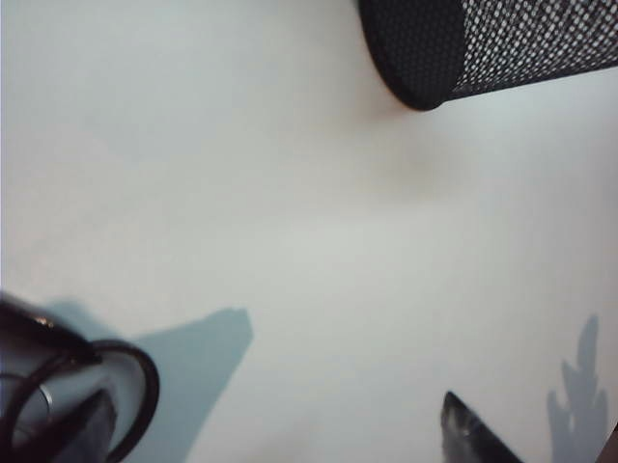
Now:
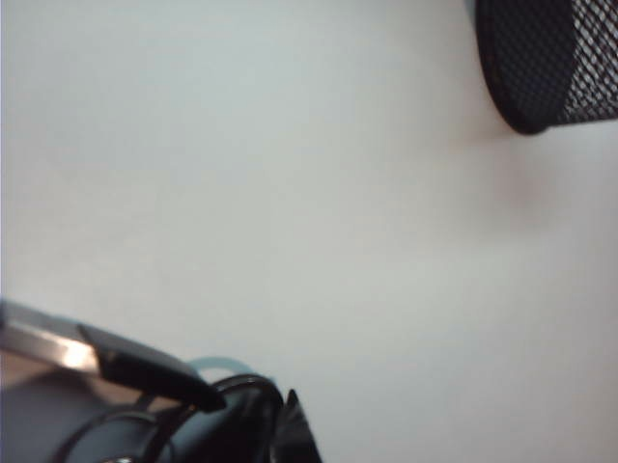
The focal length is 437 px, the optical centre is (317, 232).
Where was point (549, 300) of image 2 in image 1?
[457, 260]
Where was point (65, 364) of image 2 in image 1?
out of view
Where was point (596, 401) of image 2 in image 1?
[516, 354]
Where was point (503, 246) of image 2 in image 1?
[404, 211]
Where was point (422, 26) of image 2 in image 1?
[303, 12]
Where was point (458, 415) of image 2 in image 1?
[369, 363]
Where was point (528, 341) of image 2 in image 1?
[438, 298]
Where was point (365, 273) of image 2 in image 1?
[262, 235]
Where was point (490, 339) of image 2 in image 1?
[397, 295]
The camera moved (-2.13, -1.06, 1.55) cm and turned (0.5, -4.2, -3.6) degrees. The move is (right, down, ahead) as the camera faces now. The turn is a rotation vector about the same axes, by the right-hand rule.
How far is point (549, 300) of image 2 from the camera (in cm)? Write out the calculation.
Match in image 1: (457, 260)
Lens distortion: small
Corrected for the turn = (457, 260) rotated by (-0.5, 4.2, 3.6) degrees = (491, 275)
Parallax in x = 491 - 549 = -58 px
Pixels from centre = 491 - 317 = 174 px
Depth = (focal length × move right - pixels from centre × move ahead) / parallax = (437 × (-2.13) - 174 × 1.55) / (-58) = (-930.81 - 269.7) / (-58) = -1200.51 / (-58) = 20.7 cm
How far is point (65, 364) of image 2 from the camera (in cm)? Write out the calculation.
Match in image 1: out of view, so can't triangulate
Depth ≈ 7.4 cm
